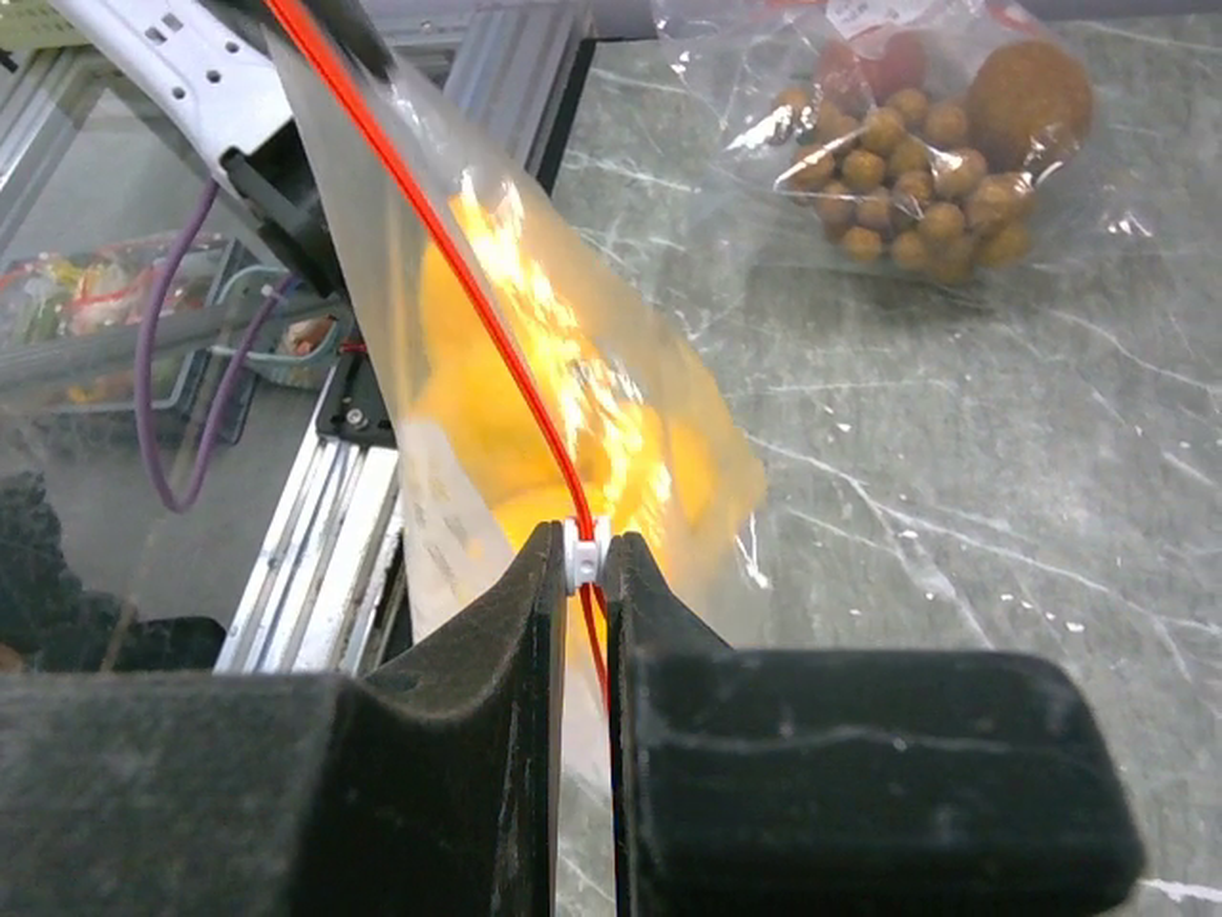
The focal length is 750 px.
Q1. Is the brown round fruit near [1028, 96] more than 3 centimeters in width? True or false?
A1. True

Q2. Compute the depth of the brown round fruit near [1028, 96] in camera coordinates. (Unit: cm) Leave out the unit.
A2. 36.4

